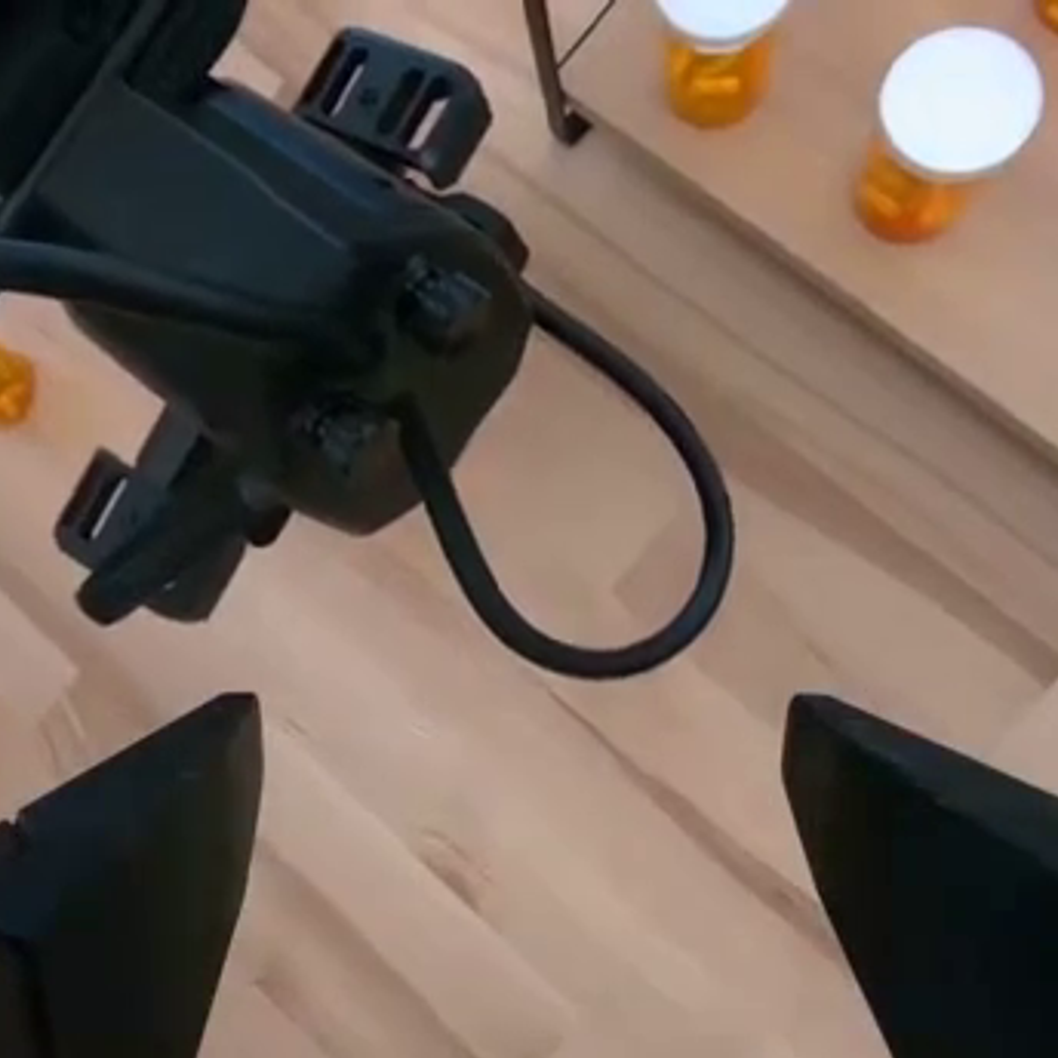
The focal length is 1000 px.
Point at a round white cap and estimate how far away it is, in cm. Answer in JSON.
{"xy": [964, 81], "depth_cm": 29.6}
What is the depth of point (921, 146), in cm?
29.7
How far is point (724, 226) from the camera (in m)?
0.419
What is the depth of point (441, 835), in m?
0.423
